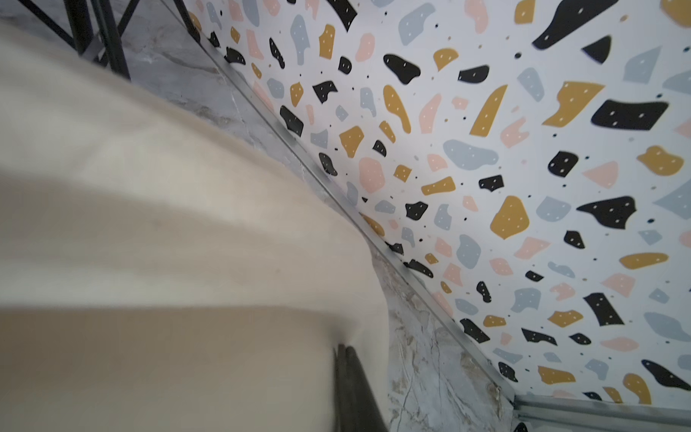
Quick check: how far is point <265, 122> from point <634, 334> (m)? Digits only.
0.586

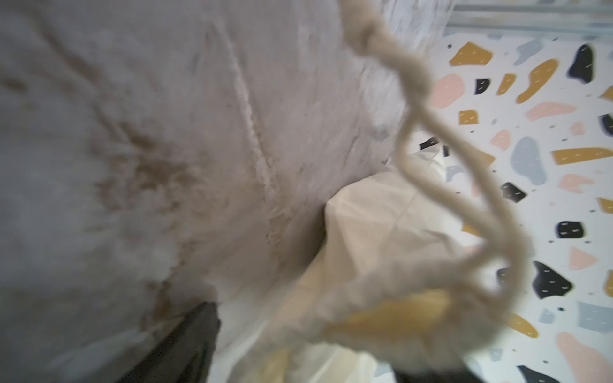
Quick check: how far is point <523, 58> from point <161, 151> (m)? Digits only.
0.475

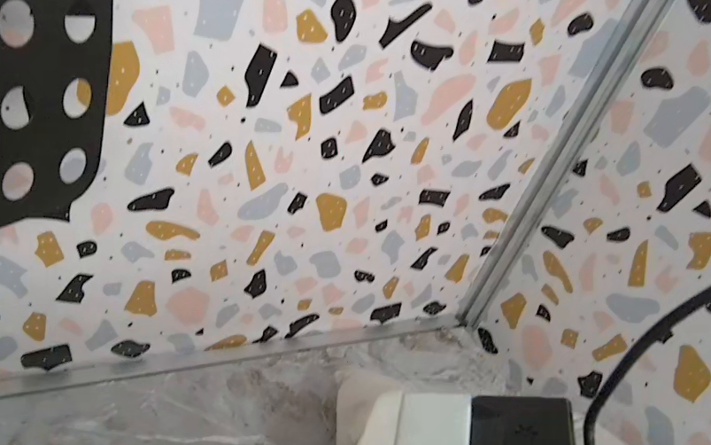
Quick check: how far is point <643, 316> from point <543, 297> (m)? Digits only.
0.140

